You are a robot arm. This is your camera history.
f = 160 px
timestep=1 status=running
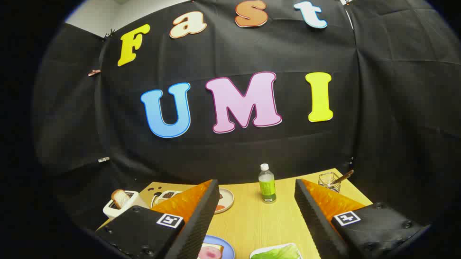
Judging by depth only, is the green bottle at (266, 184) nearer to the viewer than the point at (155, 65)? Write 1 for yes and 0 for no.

1

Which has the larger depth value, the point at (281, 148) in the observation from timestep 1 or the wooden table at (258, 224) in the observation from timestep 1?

point at (281, 148) in the observation from timestep 1

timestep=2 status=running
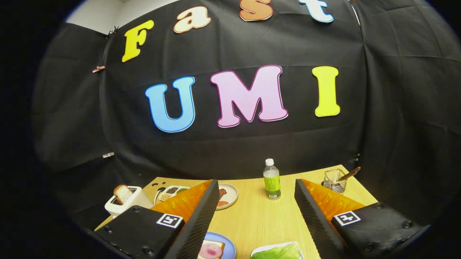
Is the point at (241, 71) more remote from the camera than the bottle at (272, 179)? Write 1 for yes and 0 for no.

1

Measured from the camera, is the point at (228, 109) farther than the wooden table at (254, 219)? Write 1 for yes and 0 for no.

1

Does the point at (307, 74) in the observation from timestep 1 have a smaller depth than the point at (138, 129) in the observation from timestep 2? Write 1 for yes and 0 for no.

1

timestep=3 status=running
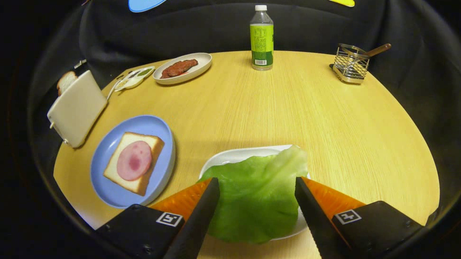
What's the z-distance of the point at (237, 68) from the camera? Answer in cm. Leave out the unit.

43.2

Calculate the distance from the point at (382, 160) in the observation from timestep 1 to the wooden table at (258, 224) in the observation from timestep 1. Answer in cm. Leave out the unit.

83.9

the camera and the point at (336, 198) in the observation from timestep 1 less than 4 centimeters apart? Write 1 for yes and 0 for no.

0

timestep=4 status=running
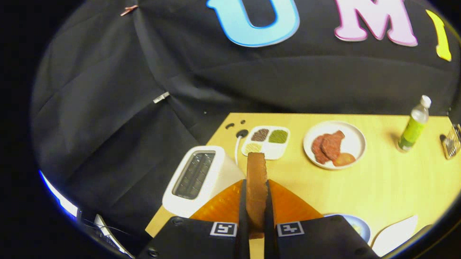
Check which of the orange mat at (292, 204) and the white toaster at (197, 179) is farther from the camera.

white toaster

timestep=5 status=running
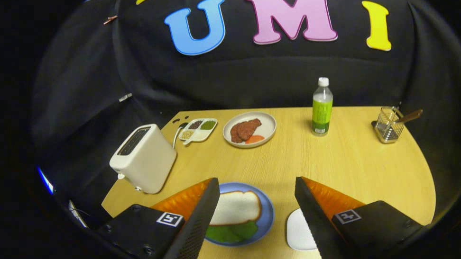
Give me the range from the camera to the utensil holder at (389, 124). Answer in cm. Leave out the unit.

31.1

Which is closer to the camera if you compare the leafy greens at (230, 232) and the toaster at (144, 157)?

leafy greens

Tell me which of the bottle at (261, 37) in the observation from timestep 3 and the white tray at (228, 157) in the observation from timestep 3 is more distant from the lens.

bottle

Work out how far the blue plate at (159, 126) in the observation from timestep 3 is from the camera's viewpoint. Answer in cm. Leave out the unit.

26.6

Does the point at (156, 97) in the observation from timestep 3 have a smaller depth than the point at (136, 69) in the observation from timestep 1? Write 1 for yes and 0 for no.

1

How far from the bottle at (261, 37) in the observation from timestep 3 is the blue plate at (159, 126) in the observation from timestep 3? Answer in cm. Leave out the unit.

33.0

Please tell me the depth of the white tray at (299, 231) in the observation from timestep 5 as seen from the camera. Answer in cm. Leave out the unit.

24.2

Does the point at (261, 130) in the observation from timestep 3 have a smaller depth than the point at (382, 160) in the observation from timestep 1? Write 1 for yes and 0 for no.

1

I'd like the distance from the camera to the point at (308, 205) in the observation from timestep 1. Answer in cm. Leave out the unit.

9.1

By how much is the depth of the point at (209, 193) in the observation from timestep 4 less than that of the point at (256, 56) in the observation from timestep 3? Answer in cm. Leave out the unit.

9.2

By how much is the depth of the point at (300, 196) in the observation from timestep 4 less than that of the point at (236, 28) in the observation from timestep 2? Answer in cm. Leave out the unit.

33.9

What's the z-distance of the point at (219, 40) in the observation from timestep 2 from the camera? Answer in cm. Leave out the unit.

71.7

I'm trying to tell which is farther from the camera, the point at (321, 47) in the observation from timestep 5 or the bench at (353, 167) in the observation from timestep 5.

point at (321, 47) in the observation from timestep 5

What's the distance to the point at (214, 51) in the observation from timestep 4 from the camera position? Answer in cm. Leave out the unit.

59.0

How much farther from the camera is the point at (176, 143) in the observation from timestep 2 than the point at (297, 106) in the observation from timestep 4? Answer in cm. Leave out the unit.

26.2

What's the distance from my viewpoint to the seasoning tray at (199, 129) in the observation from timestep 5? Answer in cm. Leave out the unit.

66.2

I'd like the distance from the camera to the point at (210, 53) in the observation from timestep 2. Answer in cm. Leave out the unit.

73.8

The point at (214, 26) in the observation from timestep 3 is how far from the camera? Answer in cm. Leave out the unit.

51.4

